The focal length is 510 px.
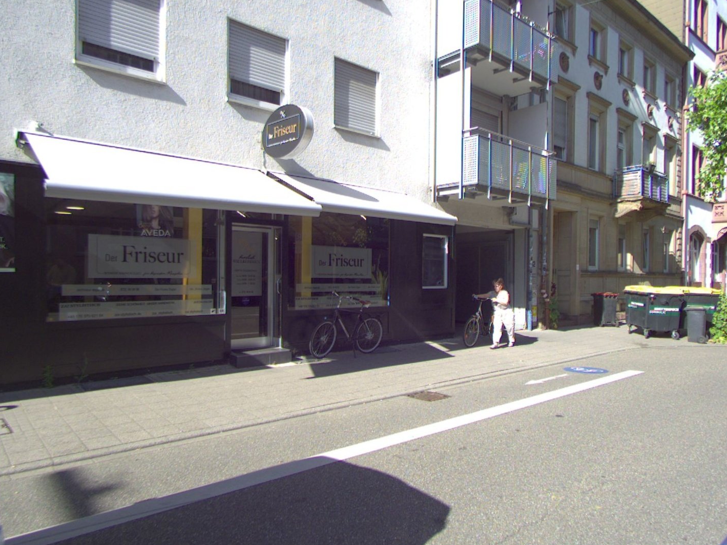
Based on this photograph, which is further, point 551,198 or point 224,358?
point 551,198

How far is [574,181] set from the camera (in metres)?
15.8

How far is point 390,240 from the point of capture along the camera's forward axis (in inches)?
420

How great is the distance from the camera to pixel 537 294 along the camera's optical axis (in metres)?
14.7

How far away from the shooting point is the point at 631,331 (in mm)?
14579

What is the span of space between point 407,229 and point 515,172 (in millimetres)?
2758

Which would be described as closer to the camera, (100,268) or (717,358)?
(100,268)

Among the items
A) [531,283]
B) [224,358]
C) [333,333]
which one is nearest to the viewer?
[224,358]

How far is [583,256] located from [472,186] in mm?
7209

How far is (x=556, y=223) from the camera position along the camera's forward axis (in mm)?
16716

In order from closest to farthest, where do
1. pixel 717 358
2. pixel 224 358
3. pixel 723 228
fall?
pixel 224 358 → pixel 717 358 → pixel 723 228

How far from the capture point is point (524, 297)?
47.6 feet

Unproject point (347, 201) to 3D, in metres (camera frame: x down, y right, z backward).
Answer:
(-1.07, -0.26, -7.92)

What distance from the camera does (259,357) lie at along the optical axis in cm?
831

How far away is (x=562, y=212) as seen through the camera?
16.7m

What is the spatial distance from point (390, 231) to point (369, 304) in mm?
1761

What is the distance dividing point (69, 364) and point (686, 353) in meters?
11.6

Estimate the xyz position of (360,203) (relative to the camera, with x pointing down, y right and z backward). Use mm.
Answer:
(-1063, -51, -8116)

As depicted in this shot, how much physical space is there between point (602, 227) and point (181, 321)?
49.3ft

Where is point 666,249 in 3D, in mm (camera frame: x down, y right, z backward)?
(-887, 12402, -21353)

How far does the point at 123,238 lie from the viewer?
714 cm

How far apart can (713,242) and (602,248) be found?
1176 cm

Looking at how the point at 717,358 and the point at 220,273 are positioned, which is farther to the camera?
the point at 717,358
